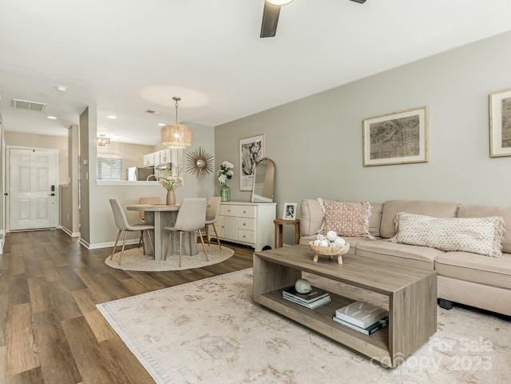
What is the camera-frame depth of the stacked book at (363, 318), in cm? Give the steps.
Edge pixels: (337, 309), (384, 326)
Real size parallel to the image plane: about 30.9 cm
Size in pixels = sqrt((384 - 337)^2 + (326 - 309)^2) = 50 px
Focal length: about 290 px
Distance from the camera = focal length * real size / size in pixels = 290 * 30.9 / 50 = 179.2 cm
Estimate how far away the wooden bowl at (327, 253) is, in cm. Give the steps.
Edge pixels: (309, 246), (349, 247)
Real size parallel to the image plane: about 28.3 cm
Size in pixels = sqrt((349 - 309)^2 + (247 - 246)^2) = 40 px
Distance from the camera = focal length * real size / size in pixels = 290 * 28.3 / 40 = 205.2 cm
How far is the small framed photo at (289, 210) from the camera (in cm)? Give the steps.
Edge pixels: (289, 202), (289, 220)
Real size parallel to the image plane: about 26.5 cm
Size in pixels = 220 - 202 = 18 px
Distance from the camera = focal length * real size / size in pixels = 290 * 26.5 / 18 = 426.9 cm
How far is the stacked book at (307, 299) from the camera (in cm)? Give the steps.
Edge pixels: (284, 289), (327, 303)
Real size parallel to the image plane: about 33.3 cm
Size in pixels = sqrt((327 - 284)^2 + (303 - 289)^2) = 45 px
Distance from the camera = focal length * real size / size in pixels = 290 * 33.3 / 45 = 214.6 cm
